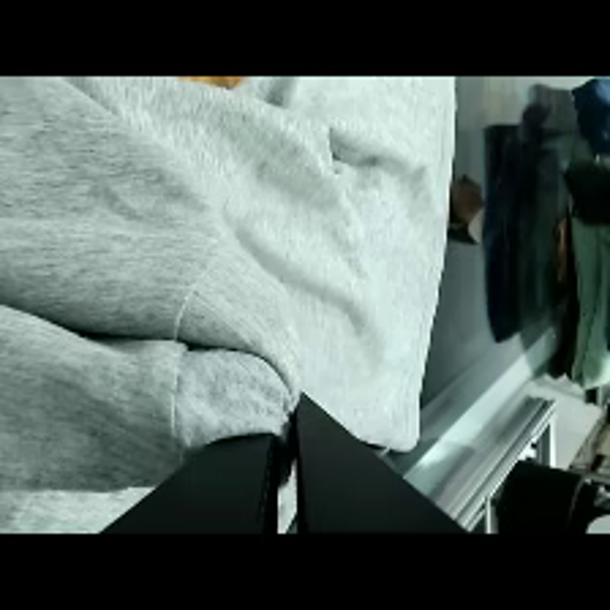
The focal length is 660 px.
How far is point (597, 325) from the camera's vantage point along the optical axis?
85.3 cm

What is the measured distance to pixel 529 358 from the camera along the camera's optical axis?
0.79m

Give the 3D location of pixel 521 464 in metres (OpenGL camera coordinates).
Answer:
(0.263, -0.166, -0.726)

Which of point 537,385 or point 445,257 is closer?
point 445,257

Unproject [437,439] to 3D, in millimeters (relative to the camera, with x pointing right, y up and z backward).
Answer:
(141, -115, -605)

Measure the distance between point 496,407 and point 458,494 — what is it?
0.12 metres

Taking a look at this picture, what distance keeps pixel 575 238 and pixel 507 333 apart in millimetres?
196

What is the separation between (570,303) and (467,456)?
13.23 inches

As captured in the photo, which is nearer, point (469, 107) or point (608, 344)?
point (469, 107)

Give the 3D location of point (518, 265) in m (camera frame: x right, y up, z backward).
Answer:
(0.266, 0.057, -0.743)

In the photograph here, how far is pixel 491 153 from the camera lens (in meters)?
0.64

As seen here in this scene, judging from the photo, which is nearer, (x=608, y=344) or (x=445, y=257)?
(x=445, y=257)

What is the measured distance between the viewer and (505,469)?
0.71 metres

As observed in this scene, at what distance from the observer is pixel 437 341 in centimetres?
60.0

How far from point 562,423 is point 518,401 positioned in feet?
0.71

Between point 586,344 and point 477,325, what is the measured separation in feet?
0.96

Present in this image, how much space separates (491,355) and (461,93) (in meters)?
0.28

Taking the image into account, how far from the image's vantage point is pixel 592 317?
2.812 ft

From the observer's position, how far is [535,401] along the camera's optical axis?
0.84 meters

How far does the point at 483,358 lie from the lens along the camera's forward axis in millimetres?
691

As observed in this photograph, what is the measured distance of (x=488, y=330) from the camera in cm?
69.6
